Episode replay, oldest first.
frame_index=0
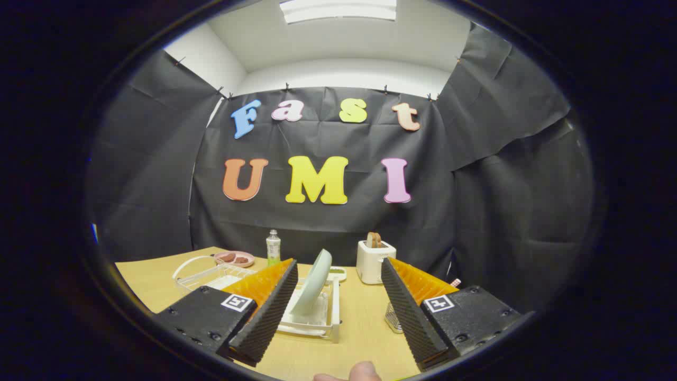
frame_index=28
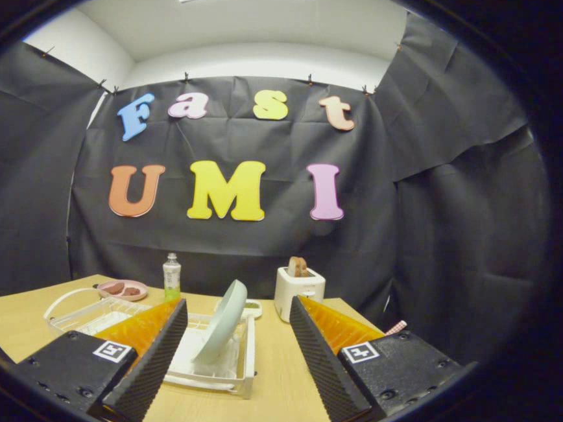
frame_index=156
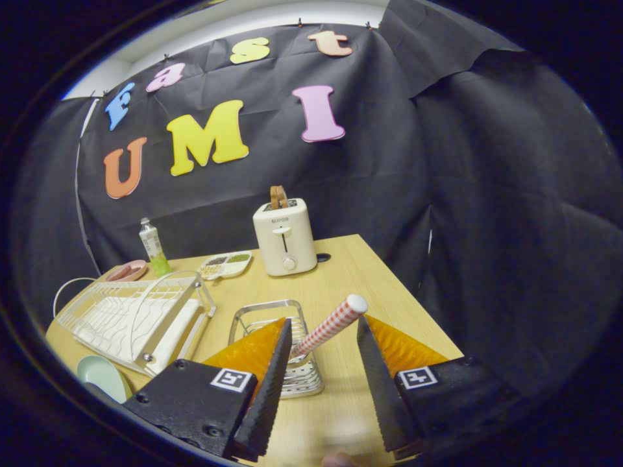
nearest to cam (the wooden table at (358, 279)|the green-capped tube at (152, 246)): wooden table
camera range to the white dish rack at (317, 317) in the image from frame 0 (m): 0.30
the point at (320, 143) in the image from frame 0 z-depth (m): 0.92
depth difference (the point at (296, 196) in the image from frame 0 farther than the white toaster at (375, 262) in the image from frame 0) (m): 0.31
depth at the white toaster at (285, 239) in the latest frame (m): 0.43
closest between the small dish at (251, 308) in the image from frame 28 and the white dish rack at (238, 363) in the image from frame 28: white dish rack
